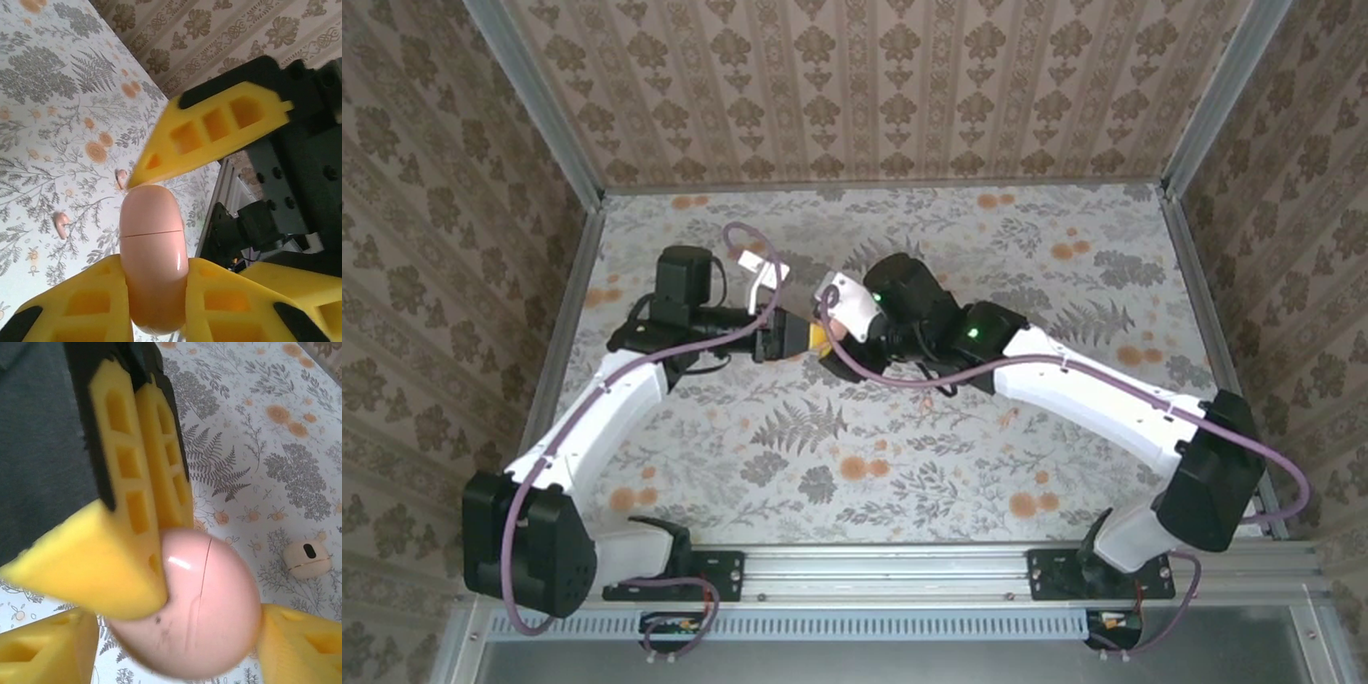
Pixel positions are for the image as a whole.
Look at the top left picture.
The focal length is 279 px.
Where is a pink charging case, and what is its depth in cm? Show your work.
Location: (150, 231)
Opposite edges: (121, 264), (186, 254)
Size in pixels = sqrt((186 - 121)**2 + (264 - 254)**2) = 66 px
Physical size ~ 1.9 cm
Distance = focal length * physical size / size in pixels = 279 * 1.9 / 66 = 8.0 cm
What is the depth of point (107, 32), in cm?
65.5
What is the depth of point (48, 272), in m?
0.30
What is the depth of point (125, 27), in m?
0.73
